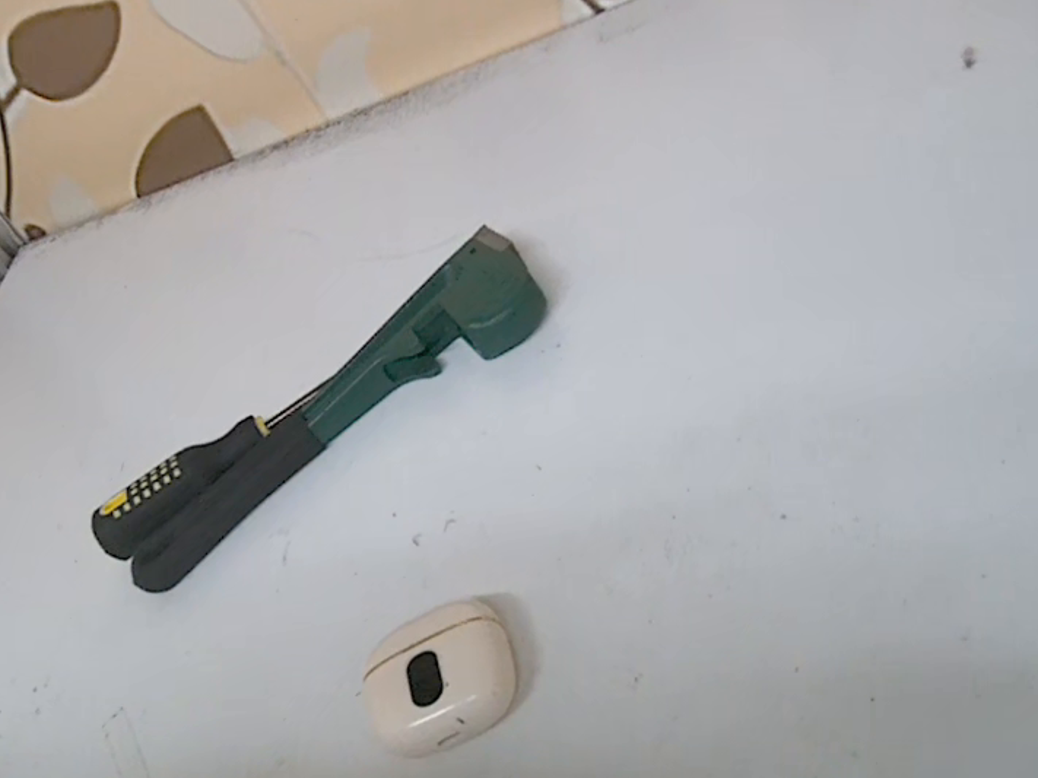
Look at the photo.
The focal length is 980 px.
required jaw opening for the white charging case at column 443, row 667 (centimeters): 5.3
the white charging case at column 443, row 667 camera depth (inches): 12.8
